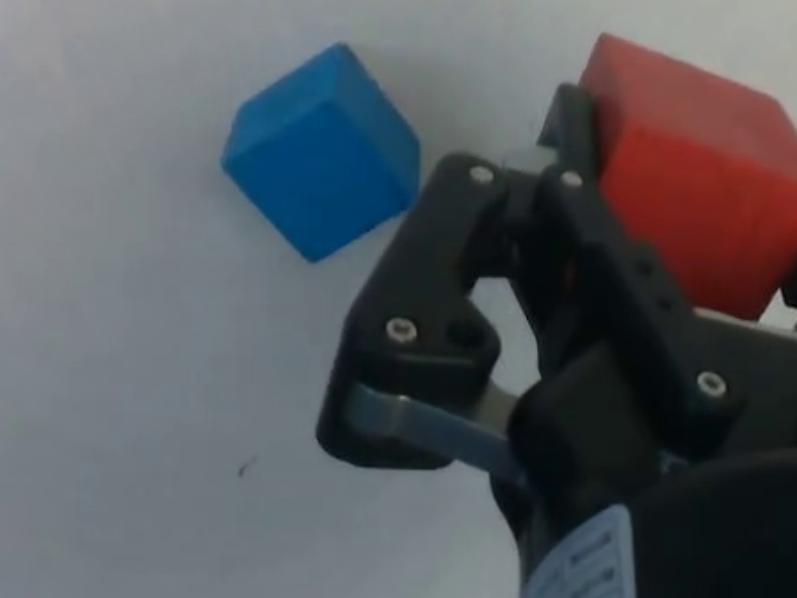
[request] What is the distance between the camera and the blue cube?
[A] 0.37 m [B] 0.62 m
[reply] A
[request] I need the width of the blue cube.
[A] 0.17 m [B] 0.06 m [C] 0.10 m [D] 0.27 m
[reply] B
